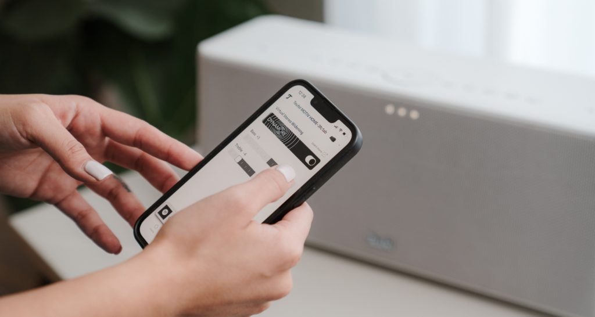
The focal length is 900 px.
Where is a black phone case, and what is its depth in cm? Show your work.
Location: (301, 190)
Opposite edges: (135, 223), (358, 129)
Span in pixels = sqrt((358 - 135)^2 + (223 - 129)^2) = 242 px
True span: about 15.1 cm
Distance = focal length * true span / span in pixels = 900 * 15.1 / 242 = 56.2 cm
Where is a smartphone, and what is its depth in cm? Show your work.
Location: (266, 147)
Opposite edges: (133, 229), (344, 115)
Span in pixels = sqrt((344 - 133)^2 + (229 - 115)^2) = 240 px
True span: about 15.7 cm
Distance = focal length * true span / span in pixels = 900 * 15.7 / 240 = 58.9 cm
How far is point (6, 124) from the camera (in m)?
0.57
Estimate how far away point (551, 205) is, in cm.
61.6
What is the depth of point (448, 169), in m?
0.64
